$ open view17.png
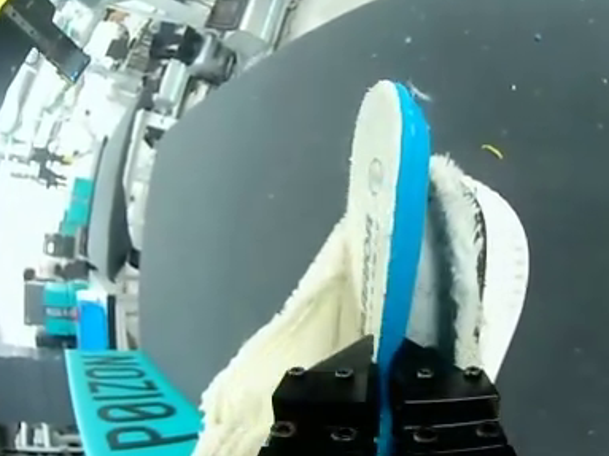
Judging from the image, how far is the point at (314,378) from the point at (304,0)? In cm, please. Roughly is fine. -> Approx. 217 centimetres
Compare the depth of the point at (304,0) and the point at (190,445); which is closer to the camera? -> The point at (190,445)
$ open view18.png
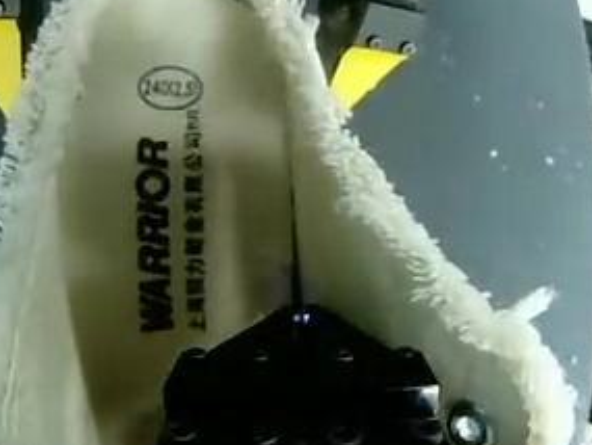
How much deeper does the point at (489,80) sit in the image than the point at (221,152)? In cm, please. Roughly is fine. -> Approx. 7 centimetres
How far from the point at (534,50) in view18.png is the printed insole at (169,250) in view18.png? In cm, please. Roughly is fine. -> Approx. 21 centimetres
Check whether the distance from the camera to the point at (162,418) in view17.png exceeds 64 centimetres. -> No
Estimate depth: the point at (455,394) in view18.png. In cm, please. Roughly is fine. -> Approx. 8 centimetres
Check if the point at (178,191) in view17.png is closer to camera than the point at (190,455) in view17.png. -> No
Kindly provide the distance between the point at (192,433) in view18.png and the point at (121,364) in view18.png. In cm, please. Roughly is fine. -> Approx. 4 centimetres
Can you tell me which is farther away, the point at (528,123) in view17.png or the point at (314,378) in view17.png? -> The point at (528,123) in view17.png
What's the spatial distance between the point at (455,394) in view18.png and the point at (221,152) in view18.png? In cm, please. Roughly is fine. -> Approx. 8 centimetres
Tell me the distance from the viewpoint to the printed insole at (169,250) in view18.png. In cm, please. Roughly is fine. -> Approx. 11 centimetres
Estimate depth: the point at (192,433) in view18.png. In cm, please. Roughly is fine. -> Approx. 7 centimetres
